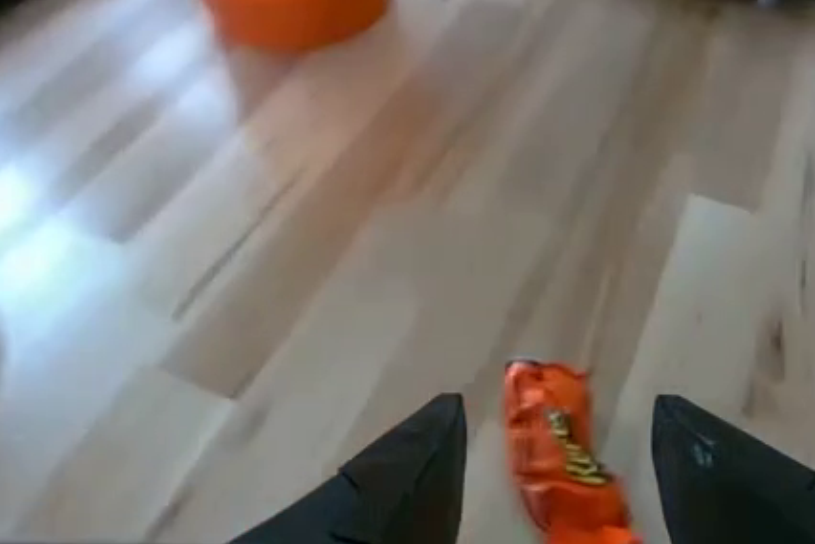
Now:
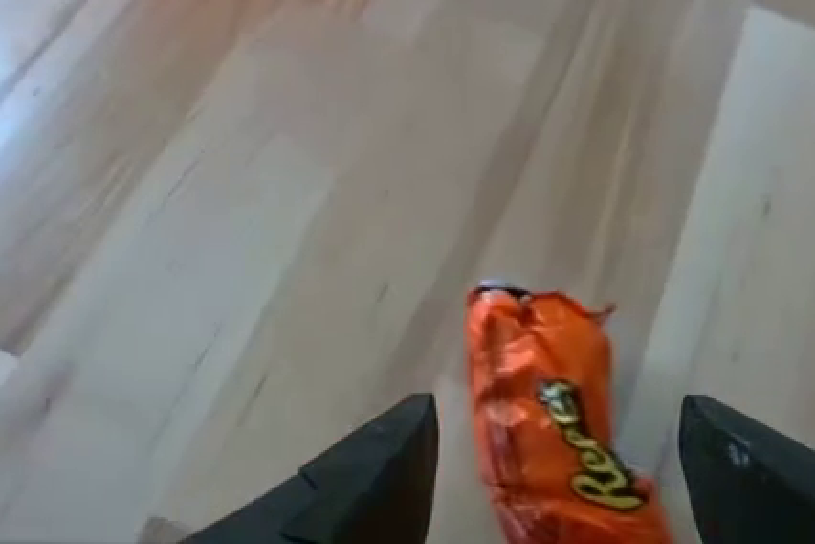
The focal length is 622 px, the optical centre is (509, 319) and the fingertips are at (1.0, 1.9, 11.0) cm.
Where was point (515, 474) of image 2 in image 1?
[530, 466]
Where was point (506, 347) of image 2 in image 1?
[526, 393]
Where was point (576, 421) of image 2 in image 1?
[567, 434]
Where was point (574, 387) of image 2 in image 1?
[566, 415]
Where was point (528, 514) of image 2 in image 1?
[538, 489]
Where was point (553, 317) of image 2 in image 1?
[555, 376]
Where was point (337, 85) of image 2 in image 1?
[426, 247]
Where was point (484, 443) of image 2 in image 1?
[513, 450]
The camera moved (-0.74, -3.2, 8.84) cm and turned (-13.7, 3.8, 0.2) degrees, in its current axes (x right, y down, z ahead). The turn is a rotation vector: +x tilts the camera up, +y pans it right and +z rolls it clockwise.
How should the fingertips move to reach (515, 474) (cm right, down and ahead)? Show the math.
Same point in image 1: (530, 466)
Lens distortion: small
With the camera's turn undone = (530, 466) rotated by (13.7, -3.8, -0.2) degrees = (489, 315)
Parallax in y = 315 − 474 = -159 px
Pixels from centre = 315 − 319 = -4 px
Depth = (focal length × move down − pixels from centre × move ahead) ÷ parallax = (622 × (-3.2) − (-4) × 8.84) ÷ (-159) = (-1990.4 − (-35.36)) ÷ (-159) = -1955.04 ÷ (-159) = 12.3 cm
Right of the camera = (x − centre x) × depth ÷ focal length = (515 − 509) × 12.3 ÷ 622 = 0.1 cm
Down from the camera = (y − centre y) × depth ÷ focal length = (474 − 319) × 12.3 ÷ 622 = 3.1 cm
Offset = (right, down, depth) − fingertips = (0.1, 3.1, 12.3) − (1.0, 1.9, 11.0) = (-0.9, 1.2, 1.3) cm
Between the fingers? maybe
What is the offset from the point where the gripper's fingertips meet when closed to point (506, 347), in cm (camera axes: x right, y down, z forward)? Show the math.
Same point in image 1: (526, 393)
Lens distortion: small
With the camera's turn undone = (526, 393) rotated by (13.7, -3.8, -0.2) degrees = (485, 244)
Parallax in y = 244 − 347 = -103 px
Pixels from centre = 244 − 319 = -75 px
Depth = (focal length × move down − pixels from centre × move ahead) ÷ parallax = (622 × (-3.2) − (-75) × 8.84) ÷ (-103) = (-1990.4 − (-663)) ÷ (-103) = -1327.4 ÷ (-103) = 12.9 cm
Right of the camera = (x − centre x) × depth ÷ focal length = (506 − 509) × 12.9 ÷ 622 = -0.1 cm
Down from the camera = (y − centre y) × depth ÷ focal length = (347 − 319) × 12.9 ÷ 622 = 0.6 cm
Offset = (right, down, depth) − fingertips = (-0.1, 0.6, 12.9) − (1.0, 1.9, 11.0) = (-1.1, -1.3, 1.9) cm
Between the fingers? no
